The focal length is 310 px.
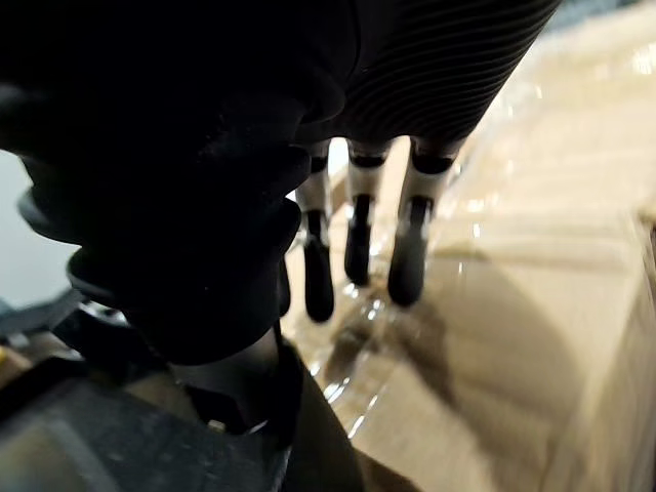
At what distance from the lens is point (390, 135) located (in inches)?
3.69

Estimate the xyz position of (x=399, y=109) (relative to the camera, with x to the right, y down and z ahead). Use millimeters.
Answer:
(20, -39, 80)

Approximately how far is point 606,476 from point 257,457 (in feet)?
0.469

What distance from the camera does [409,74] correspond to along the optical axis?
6.8 cm

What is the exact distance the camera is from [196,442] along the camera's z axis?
0.266ft

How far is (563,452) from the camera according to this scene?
0.433 ft

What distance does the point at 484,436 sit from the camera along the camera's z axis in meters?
0.145

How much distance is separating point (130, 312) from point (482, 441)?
0.511ft

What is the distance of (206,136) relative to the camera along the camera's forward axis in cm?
5.0

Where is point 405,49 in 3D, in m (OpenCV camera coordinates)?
(0.016, -0.041, 0.061)

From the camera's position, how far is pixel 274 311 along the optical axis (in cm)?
8.7

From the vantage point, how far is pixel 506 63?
0.070 m

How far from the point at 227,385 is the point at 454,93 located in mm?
96

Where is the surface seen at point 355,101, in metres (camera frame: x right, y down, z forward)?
(0.008, -0.039, 0.077)

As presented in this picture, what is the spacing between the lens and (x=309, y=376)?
91 mm

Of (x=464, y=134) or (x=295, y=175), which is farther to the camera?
(x=464, y=134)

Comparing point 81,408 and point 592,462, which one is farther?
point 592,462

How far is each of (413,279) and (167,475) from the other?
10.7cm

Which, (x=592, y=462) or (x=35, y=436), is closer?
(x=35, y=436)

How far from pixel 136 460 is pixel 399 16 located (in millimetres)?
117

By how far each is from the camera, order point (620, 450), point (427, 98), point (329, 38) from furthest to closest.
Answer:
point (620, 450)
point (427, 98)
point (329, 38)

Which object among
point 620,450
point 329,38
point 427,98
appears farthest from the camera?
point 620,450

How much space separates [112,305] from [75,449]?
1.83 inches
